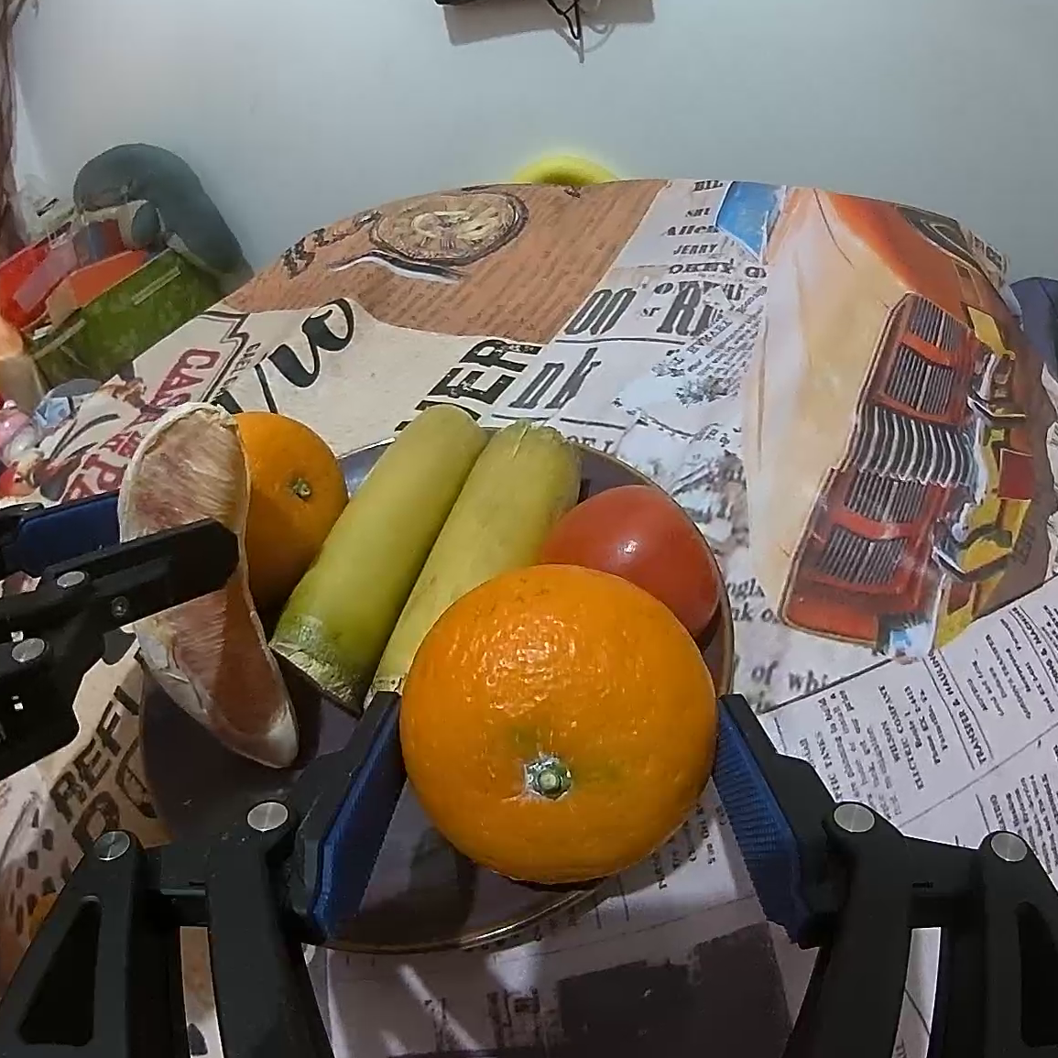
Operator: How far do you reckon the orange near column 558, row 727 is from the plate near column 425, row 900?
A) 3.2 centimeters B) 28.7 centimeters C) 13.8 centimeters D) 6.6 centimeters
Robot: D
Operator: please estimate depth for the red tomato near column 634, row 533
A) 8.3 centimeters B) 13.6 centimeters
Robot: B
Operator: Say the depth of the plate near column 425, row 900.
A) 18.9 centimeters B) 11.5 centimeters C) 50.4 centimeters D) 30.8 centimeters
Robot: B
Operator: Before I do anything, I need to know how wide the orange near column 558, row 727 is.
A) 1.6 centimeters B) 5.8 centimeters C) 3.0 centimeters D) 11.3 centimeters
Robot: B
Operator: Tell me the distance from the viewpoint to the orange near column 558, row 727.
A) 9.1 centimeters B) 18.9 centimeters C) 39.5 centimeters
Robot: A
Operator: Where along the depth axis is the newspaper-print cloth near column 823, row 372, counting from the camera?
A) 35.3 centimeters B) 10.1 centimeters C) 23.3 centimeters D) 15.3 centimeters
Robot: C
